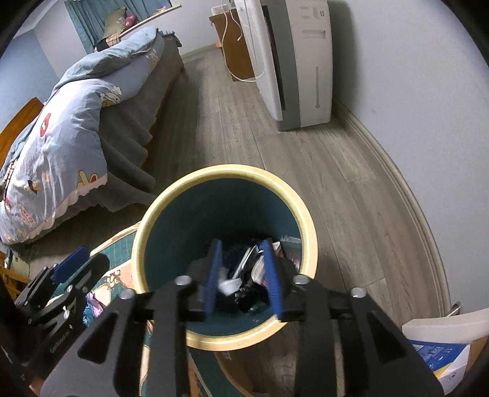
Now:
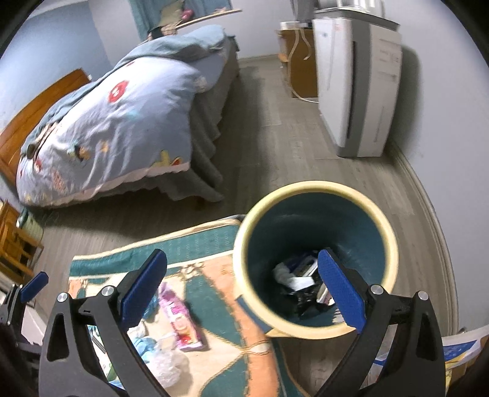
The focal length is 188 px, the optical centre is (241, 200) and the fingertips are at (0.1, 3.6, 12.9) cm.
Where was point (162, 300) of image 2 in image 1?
[94, 309]
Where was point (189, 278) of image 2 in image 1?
[112, 287]
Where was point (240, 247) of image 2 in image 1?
[136, 252]
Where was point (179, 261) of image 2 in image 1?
[104, 271]
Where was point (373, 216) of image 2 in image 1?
[281, 195]
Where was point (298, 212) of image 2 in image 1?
[205, 203]
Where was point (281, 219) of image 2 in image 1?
[187, 214]
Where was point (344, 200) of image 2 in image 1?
[246, 181]
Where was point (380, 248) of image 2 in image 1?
[297, 229]
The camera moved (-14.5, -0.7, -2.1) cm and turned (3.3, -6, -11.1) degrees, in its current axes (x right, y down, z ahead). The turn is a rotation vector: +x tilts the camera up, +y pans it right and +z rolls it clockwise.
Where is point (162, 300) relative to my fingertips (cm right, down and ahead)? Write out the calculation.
Same point in image 1: (94, 309)
Lens distortion: too large to triangulate
Depth: about 25.8 cm
Right of the camera: about -13.2 cm
Down from the camera: about 16.7 cm
From the fingertips = (right, down, depth) - fingertips = (-13.2, 16.7, 25.8) - (0.1, 3.6, 12.9) = (-13.3, 13.1, 12.9) cm
Is that point where the fingertips would close? no
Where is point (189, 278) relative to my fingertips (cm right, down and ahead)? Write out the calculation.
Same point in image 1: (112, 287)
Lens distortion: too large to triangulate
Depth: about 29.3 cm
Right of the camera: about -9.1 cm
Down from the camera: about 13.5 cm
From the fingertips = (right, down, depth) - fingertips = (-9.1, 13.5, 29.3) - (0.1, 3.6, 12.9) = (-9.2, 9.9, 16.4) cm
Is that point where the fingertips would close? no
